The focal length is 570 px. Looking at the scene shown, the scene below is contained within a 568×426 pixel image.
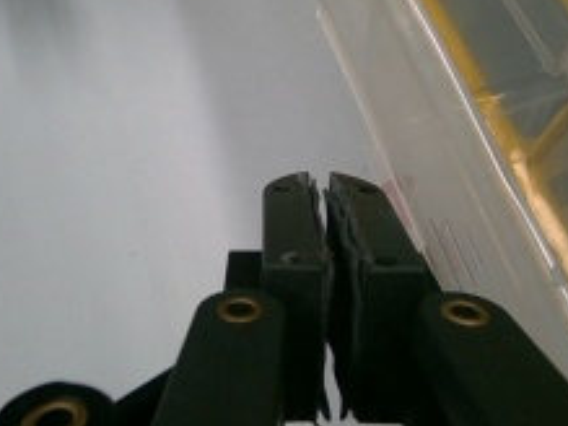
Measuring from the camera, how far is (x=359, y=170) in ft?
0.961

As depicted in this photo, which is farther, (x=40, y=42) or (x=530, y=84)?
(x=40, y=42)

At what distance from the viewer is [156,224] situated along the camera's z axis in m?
0.288

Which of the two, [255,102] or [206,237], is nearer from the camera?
[206,237]

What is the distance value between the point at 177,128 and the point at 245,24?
0.253 feet

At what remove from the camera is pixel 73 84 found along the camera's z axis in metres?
0.319

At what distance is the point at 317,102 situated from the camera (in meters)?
0.308

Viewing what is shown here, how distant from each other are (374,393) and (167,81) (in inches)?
10.53

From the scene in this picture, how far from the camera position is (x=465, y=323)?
2.81 inches

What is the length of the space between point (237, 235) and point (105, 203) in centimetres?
7.3

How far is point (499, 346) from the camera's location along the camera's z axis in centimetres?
6.7

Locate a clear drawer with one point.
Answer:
[545,125]

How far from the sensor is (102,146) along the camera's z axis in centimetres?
30.5

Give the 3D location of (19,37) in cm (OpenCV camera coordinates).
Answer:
(-16.3, -10.8, 33.3)

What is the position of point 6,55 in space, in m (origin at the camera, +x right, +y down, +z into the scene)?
(-0.168, -0.095, 0.329)

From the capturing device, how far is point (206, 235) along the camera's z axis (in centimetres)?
28.5

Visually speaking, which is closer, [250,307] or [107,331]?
[250,307]

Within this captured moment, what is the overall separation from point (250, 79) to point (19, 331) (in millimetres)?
178
